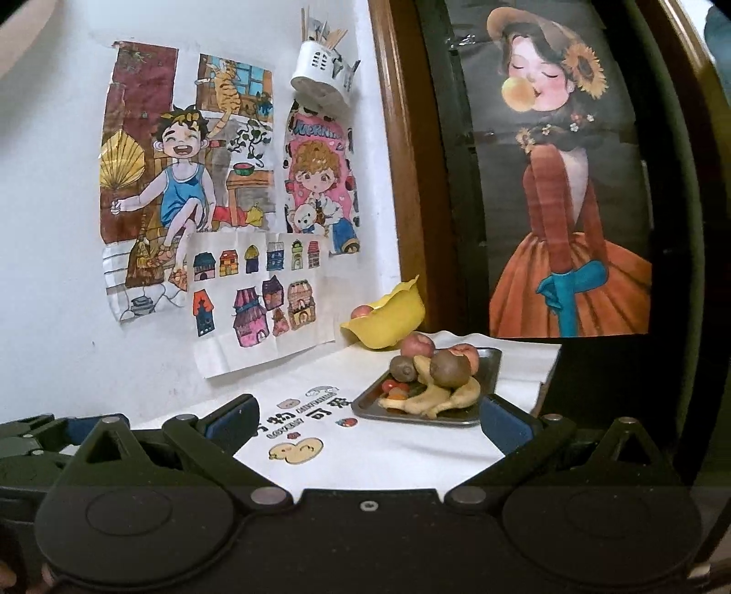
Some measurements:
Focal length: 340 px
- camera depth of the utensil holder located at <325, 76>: 656 mm.
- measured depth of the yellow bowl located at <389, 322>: 746 mm.
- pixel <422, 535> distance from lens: 47 mm.
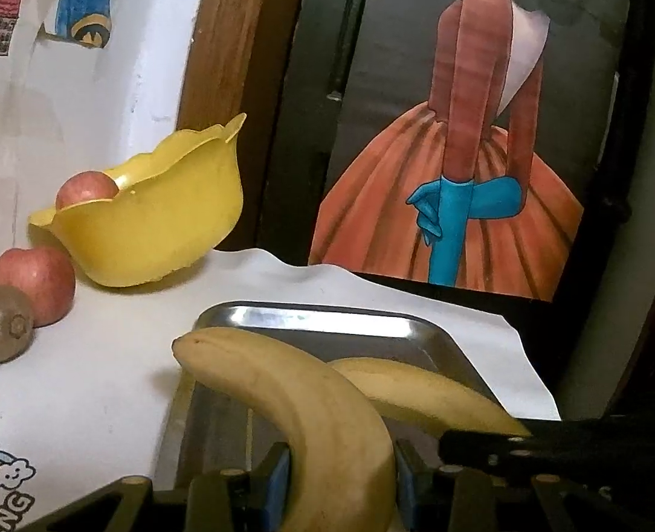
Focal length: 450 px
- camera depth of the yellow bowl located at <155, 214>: 323 mm.
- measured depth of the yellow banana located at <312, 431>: 137 mm.
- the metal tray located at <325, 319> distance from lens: 372 mm.
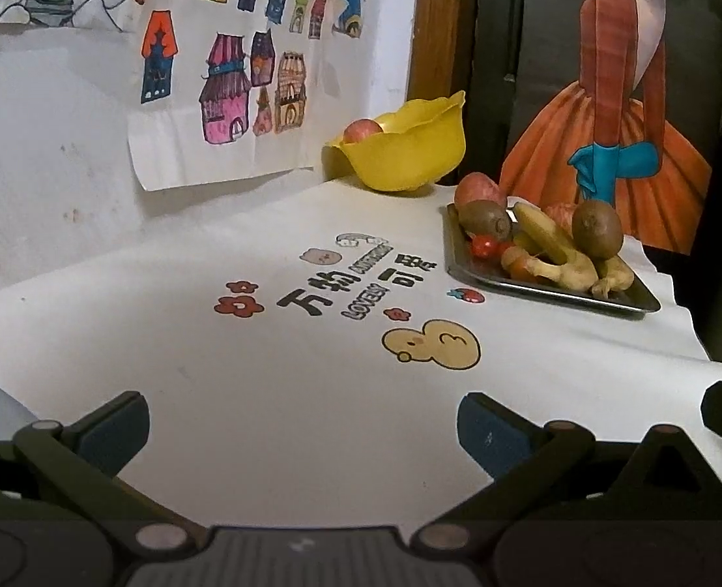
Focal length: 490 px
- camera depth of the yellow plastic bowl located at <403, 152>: 621 mm.
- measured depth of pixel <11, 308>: 237 mm.
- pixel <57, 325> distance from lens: 236 mm.
